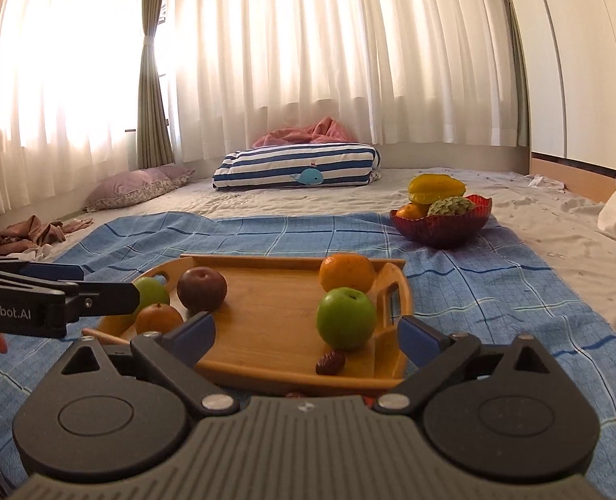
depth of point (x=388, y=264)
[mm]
424 millimetres
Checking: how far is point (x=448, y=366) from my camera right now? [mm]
69 millimetres
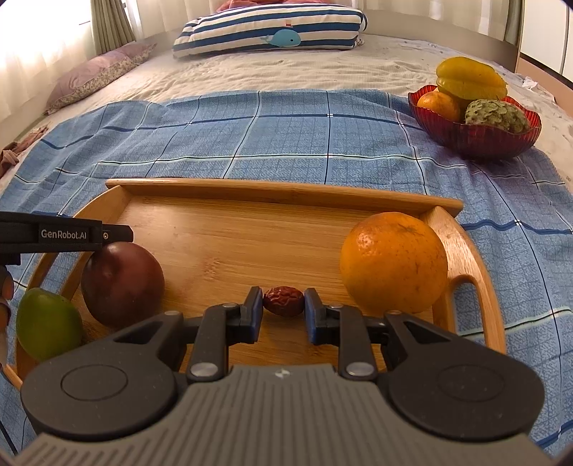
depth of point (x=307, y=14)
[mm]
668 millimetres
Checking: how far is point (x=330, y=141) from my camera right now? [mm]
316 millimetres
